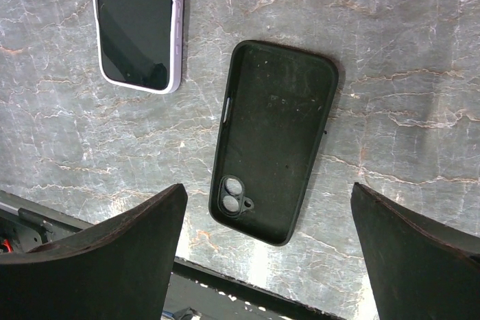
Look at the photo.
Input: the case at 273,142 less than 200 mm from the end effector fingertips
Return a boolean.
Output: true
